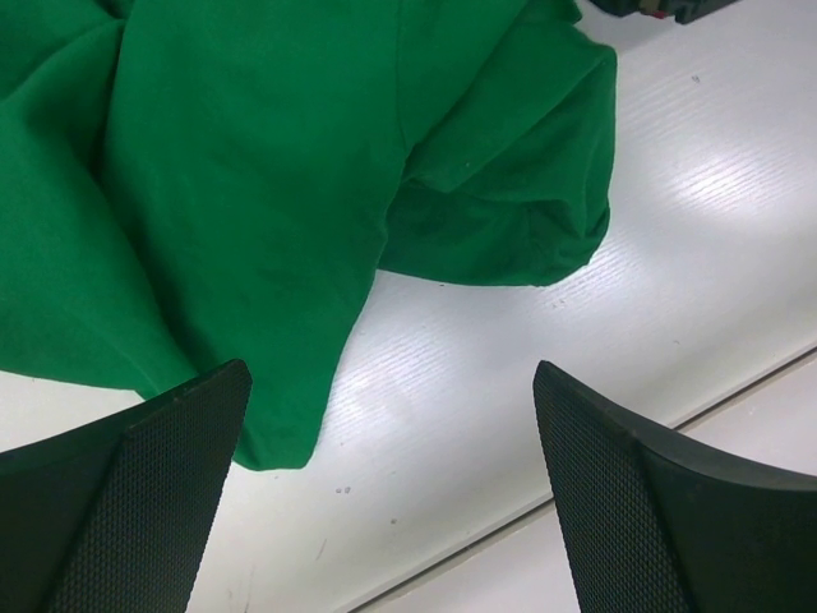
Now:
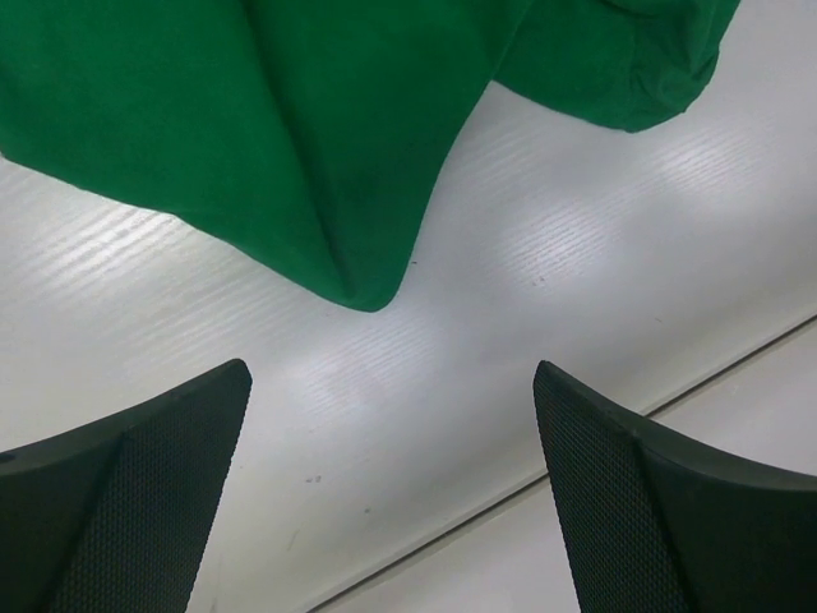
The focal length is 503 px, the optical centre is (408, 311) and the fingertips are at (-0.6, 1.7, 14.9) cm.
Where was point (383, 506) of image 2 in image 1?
[409, 517]
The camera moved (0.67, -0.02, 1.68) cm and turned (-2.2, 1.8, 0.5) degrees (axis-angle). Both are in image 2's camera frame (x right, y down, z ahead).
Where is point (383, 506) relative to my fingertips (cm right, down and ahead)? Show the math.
In image 1: (409, 517)
Lens distortion: small
Without the rotation = (409, 517) rotated by (2.2, -1.8, -0.5) degrees = (395, 495)
Disparity in x = 395 − 383 = 12 px
Pixels from centre = 395 − 408 = -13 px
Depth = (focal length × move right − pixels from centre × move ahead) ÷ disparity = (503 × 0.67 − (-13) × 1.68) ÷ 12 = (337.01 − (-21.84)) ÷ 12 = 358.85 ÷ 12 = 29.9 cm
Right of the camera = (x − centre x) × depth ÷ focal length = (383 − 408) × 29.9 ÷ 503 = -1.5 cm
Down from the camera = (y − centre y) × depth ÷ focal length = (506 − 311) × 29.9 ÷ 503 = 11.6 cm
From the fingertips = (right, down, depth) − fingertips = (-1.5, 11.6, 29.9) − (-0.6, 1.7, 14.9) = (-0.9, 9.9, 15.0) cm
If I closed now, would that point be between the fingertips? no
